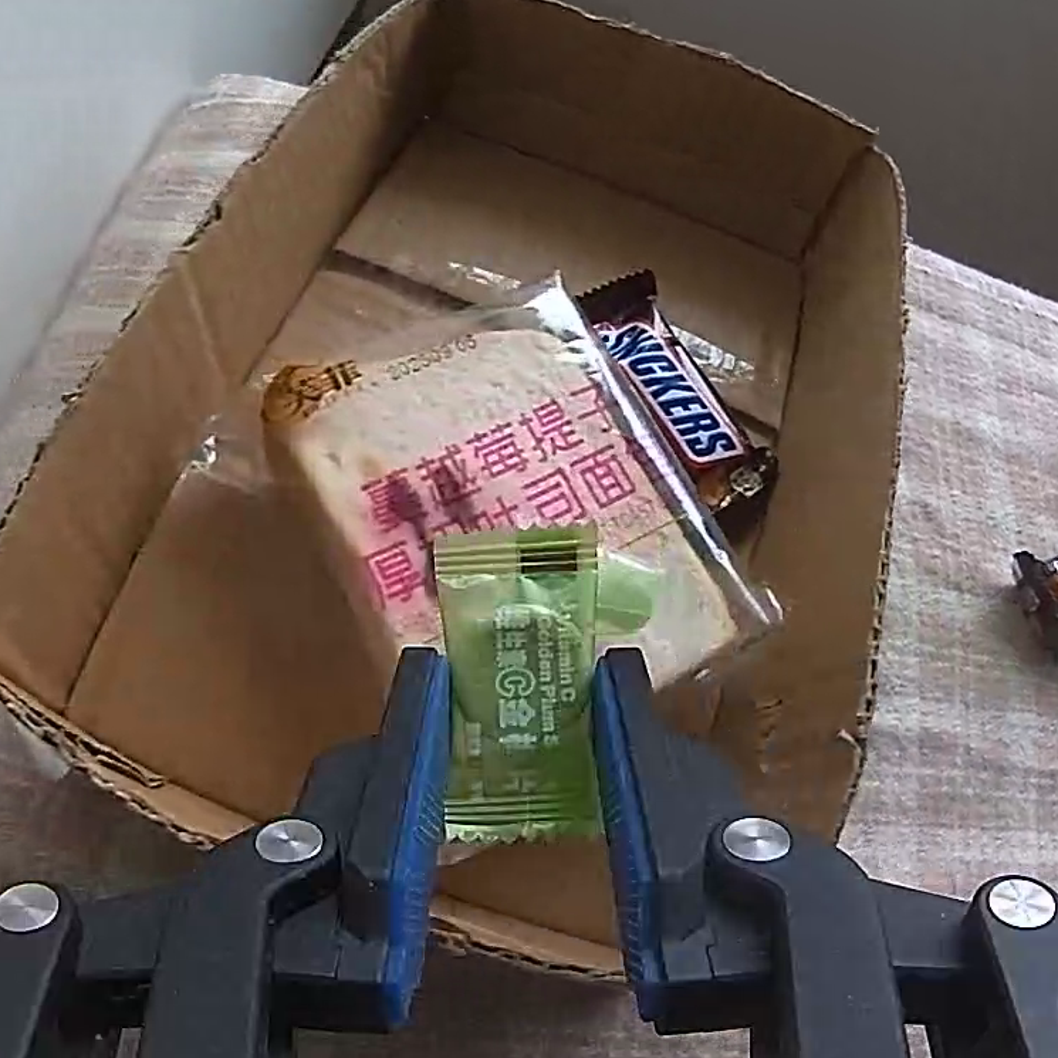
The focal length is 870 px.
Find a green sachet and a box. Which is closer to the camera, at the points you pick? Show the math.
Green sachet: pixel (519, 686), depth ≈ 12.1 cm
Box: pixel (881, 416), depth ≈ 20.8 cm
Compare the depths: 12.1 < 20.8
Closer: green sachet
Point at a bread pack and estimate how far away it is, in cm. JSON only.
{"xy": [455, 487], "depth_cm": 19.2}
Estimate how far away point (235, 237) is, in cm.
20.9
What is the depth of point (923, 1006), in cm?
6.1
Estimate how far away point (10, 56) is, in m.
0.19
